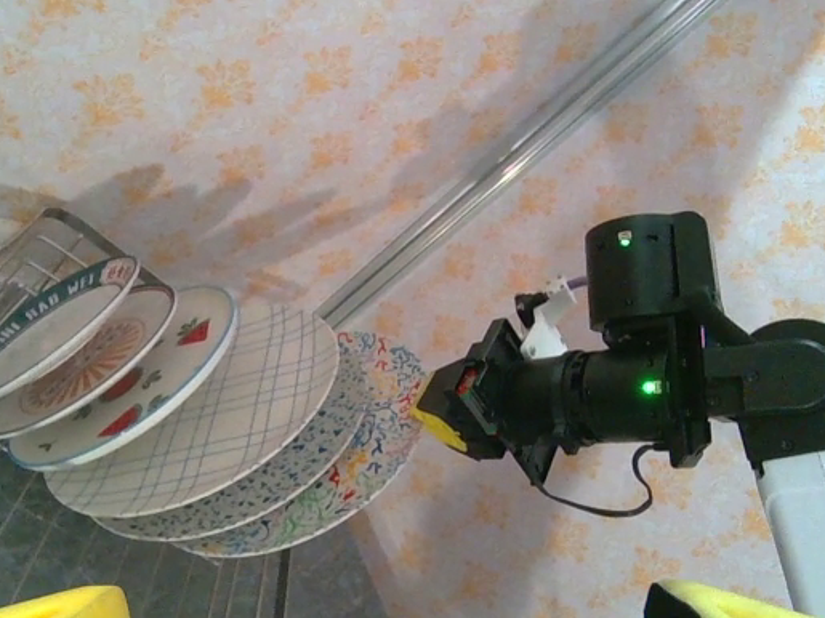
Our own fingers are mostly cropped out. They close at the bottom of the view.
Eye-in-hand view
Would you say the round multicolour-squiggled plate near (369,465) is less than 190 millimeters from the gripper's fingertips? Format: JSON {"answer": false}
